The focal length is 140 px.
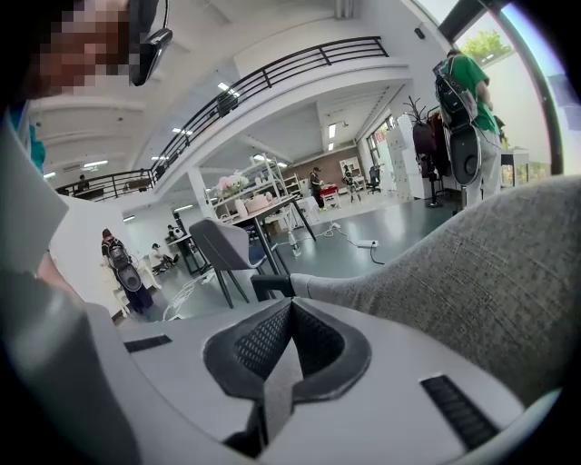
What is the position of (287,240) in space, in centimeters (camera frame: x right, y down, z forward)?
(-13.5, 18.4, 255.9)

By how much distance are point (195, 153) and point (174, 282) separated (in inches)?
117.44

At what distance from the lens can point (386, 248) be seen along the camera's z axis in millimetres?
1229

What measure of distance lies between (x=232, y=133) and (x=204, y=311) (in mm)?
3142

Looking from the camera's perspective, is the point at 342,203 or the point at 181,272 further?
the point at 342,203

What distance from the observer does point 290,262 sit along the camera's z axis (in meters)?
1.641

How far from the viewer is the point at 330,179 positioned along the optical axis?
592.9 cm

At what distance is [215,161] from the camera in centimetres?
373.6

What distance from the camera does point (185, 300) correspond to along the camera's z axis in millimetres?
1435

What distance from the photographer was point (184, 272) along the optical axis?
2478 millimetres

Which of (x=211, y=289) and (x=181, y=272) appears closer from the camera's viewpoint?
(x=211, y=289)

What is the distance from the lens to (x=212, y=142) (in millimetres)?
2509

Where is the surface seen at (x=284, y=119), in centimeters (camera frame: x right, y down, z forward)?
(-24.5, -273.9, 283.2)

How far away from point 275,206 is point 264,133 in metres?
3.366

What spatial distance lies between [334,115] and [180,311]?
5.420m

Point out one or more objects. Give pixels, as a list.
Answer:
- backrest [471, 281]

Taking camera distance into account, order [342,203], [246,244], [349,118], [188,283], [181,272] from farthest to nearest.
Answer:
[342,203]
[349,118]
[181,272]
[188,283]
[246,244]

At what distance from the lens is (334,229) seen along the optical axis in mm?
2185
